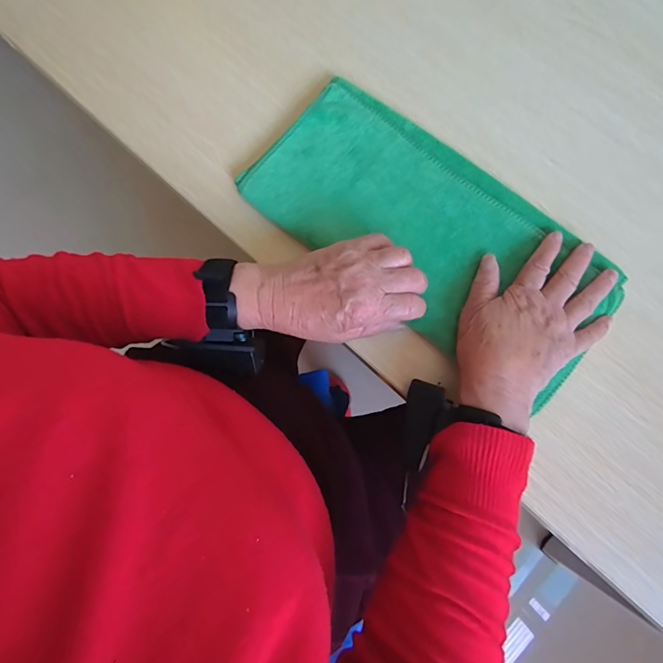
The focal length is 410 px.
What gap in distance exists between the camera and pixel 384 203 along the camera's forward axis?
14.86 inches

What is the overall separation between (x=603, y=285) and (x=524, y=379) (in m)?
0.125

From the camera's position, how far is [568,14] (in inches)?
16.60

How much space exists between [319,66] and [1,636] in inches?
18.37

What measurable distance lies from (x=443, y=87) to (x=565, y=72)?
0.407 ft

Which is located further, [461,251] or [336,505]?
[336,505]

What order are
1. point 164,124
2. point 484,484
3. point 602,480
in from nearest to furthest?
point 484,484 → point 602,480 → point 164,124

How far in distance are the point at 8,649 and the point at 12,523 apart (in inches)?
1.56

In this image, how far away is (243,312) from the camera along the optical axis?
324mm

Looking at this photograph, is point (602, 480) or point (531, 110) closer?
point (602, 480)

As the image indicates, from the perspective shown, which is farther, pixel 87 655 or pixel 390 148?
pixel 390 148

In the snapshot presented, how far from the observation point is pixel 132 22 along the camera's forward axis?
442 millimetres

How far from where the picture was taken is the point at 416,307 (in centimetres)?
32.1

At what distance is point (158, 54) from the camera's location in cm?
43.4

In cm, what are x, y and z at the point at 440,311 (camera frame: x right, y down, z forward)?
(9.4, -1.7, 35.7)

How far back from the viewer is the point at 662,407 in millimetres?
355

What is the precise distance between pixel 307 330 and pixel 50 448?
0.191 meters

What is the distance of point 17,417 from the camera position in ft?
0.566

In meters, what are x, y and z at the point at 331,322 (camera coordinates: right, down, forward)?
(0.000, -0.007, 0.317)

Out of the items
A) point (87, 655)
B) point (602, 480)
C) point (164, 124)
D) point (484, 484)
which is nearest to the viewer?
point (87, 655)

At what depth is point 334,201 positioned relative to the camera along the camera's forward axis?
14.94 inches

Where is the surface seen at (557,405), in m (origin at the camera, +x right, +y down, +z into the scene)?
(0.197, 0.064, 0.359)

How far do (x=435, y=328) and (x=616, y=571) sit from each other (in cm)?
24.4
